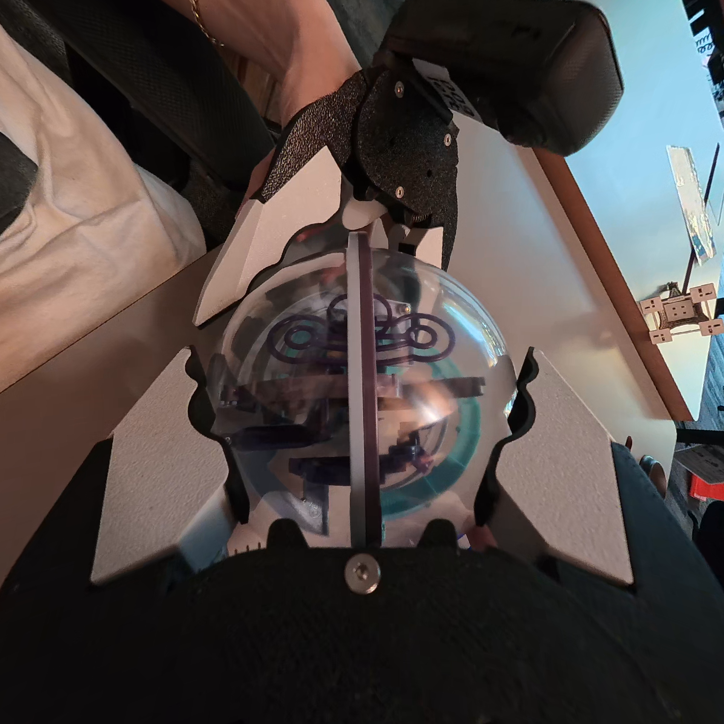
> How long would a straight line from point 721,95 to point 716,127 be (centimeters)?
approx. 254.8 cm
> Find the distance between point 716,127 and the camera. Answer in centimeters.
approx. 102.3 cm
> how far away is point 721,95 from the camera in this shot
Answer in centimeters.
approx. 241.6 cm
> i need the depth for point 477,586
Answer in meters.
approx. 0.048 m
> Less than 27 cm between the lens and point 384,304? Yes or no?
yes
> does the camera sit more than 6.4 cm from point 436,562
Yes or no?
no
